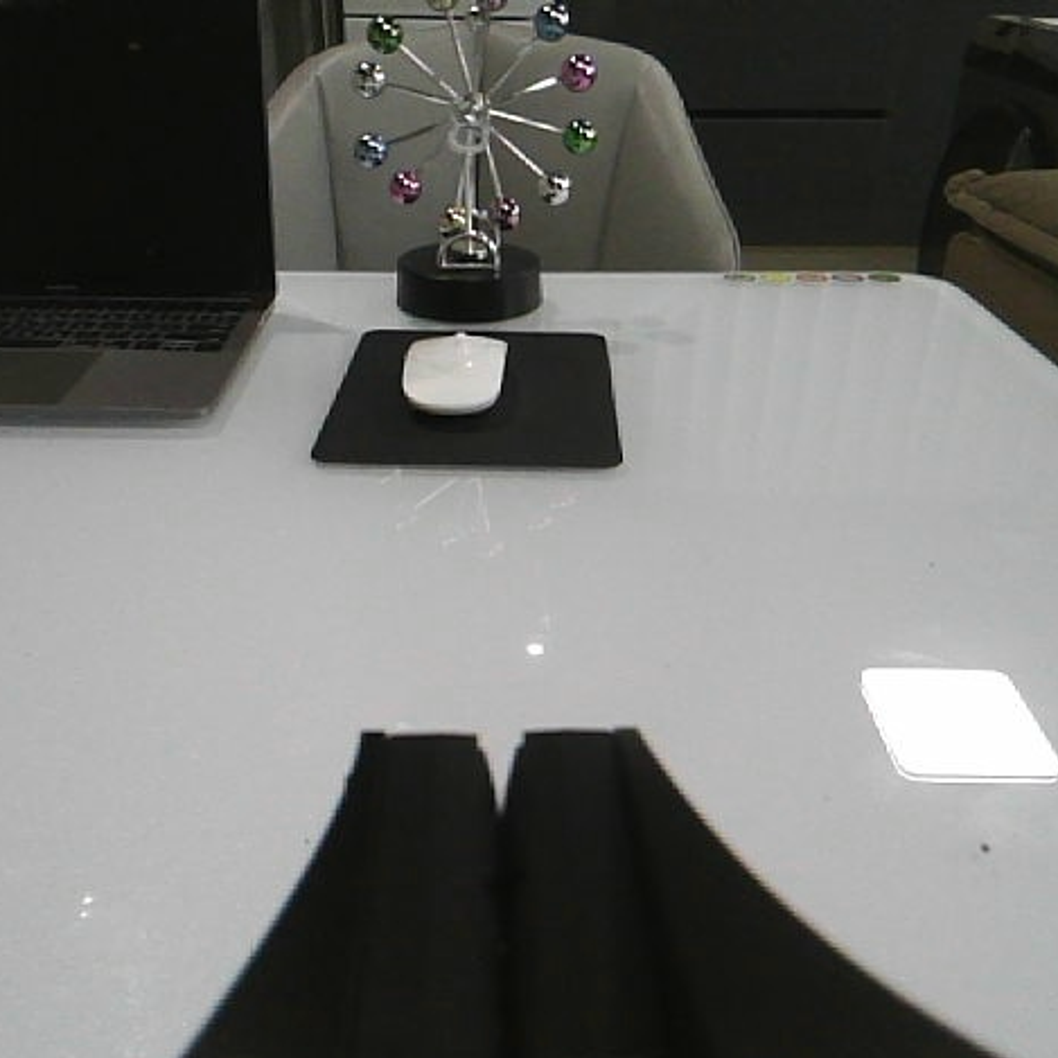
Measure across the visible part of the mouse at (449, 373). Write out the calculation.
True size ≈ 5.8 cm
Endpoints: (402, 373), (504, 373)
Size in the image = 504 - 402 = 102 px
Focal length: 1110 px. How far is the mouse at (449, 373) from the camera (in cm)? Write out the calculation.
Distance from the camera = focal length × true size / size in the image = 1110 × 5.8 / 102 = 63.1 cm
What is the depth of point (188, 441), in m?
0.600
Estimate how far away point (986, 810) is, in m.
0.358
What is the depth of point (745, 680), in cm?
41.7
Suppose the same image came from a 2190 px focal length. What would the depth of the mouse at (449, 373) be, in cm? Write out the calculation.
Distance from the camera = focal length × true size / size in the image = 2190 × 5.8 / 102 = 124.5 cm
